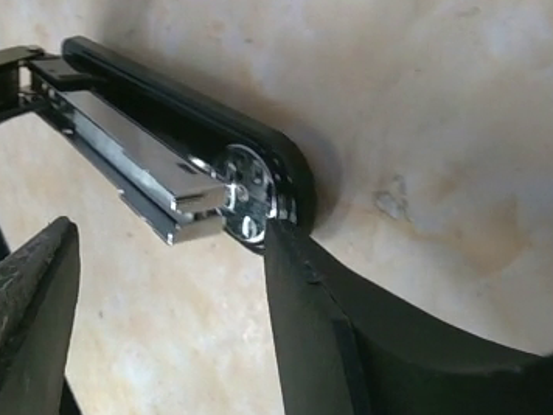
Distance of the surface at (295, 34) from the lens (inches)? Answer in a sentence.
Looking through the camera, the surface at (295, 34) is about 6.8 inches away.
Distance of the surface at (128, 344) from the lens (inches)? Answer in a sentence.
Looking through the camera, the surface at (128, 344) is about 11.6 inches away.
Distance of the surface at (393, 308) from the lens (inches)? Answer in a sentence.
Looking through the camera, the surface at (393, 308) is about 3.7 inches away.
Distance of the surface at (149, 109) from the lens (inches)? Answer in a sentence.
Looking through the camera, the surface at (149, 109) is about 7.9 inches away.
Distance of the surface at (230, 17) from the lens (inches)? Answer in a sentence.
Looking through the camera, the surface at (230, 17) is about 7.5 inches away.
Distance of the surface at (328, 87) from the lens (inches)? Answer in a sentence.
Looking through the camera, the surface at (328, 87) is about 6.6 inches away.
